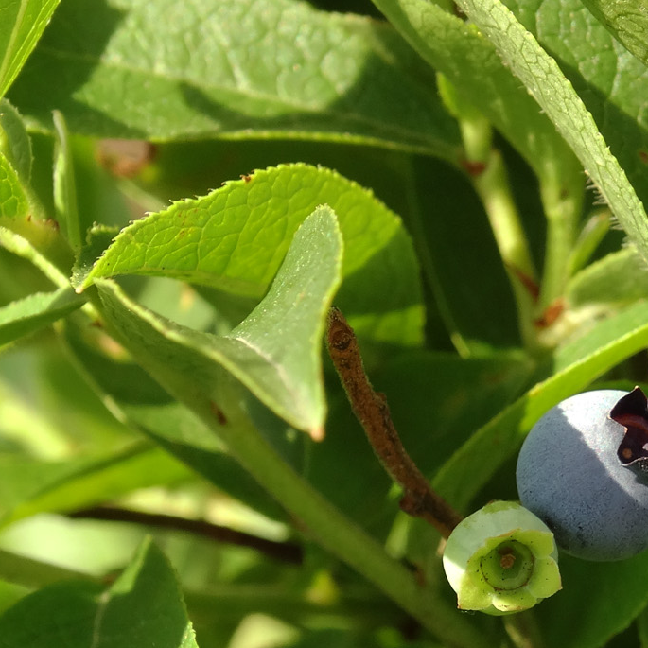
What's the spatial distance between the green stem at (x=298, y=489) and the green leaf at (x=264, y=237), in cm?
=> approx. 1.6 centimetres
how far apart the ripe blueberry at (x=605, y=473) and pixel (x=134, y=80)
Answer in cm.
=> approx. 4.4 centimetres
depth of the green leaf at (x=264, y=237)
Answer in cm.
=> approx. 9.9 centimetres
Report the point-to-point distance between pixel (x=558, y=302) and pixel (x=217, y=57). Answer in cm.
=> approx. 2.7 centimetres
depth from camera for the ripe blueberry
Answer in cm.
=> approx. 9.6 centimetres
